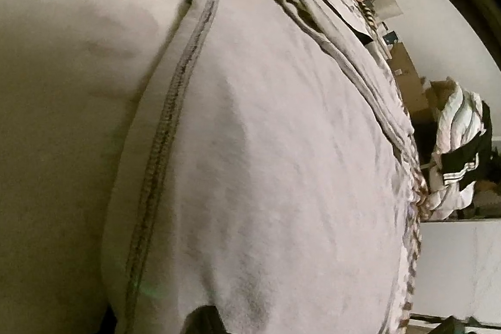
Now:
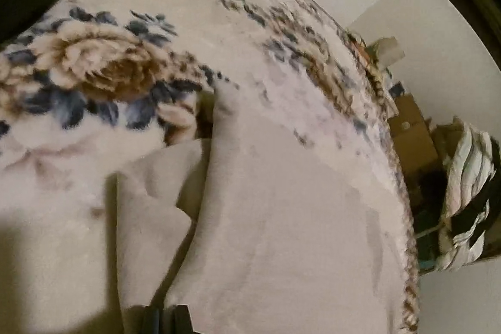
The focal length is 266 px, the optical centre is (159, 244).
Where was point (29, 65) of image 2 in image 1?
out of view
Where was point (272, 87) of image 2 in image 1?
out of view
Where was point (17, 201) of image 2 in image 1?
out of view
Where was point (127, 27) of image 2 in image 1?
out of view
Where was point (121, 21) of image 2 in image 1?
out of view
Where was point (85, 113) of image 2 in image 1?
out of view
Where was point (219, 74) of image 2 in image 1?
out of view
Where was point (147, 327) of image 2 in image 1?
on the gripper
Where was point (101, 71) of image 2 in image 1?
out of view
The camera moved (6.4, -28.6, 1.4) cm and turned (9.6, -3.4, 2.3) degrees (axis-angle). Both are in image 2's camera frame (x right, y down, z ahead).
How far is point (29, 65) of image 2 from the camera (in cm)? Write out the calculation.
Same point in image 1: out of view, so can't triangulate
Depth by eye ≈ 13.6 cm
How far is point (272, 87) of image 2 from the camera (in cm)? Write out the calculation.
Same point in image 1: out of view, so can't triangulate
Depth by eye ≈ 23.1 cm
